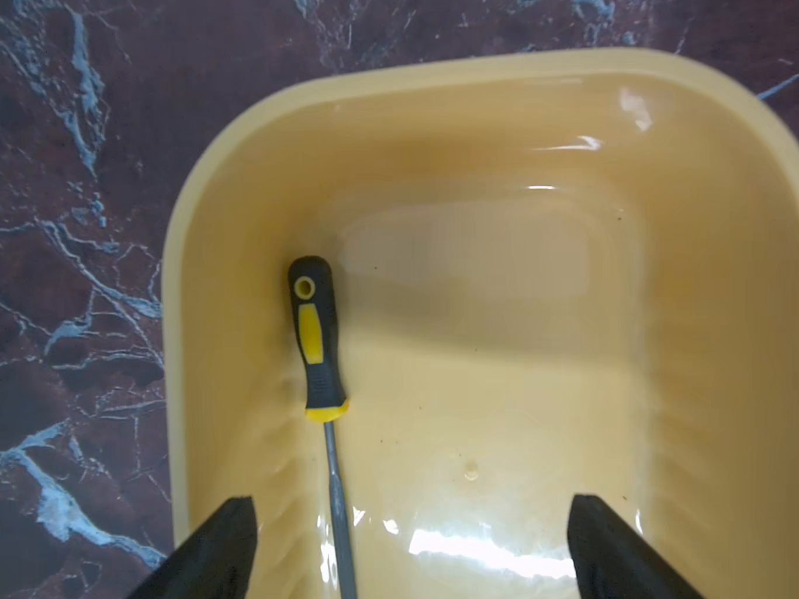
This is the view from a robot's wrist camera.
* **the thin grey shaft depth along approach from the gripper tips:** 0.038 metres
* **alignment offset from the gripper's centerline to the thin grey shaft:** 0.028 metres to the left / 0.077 metres down
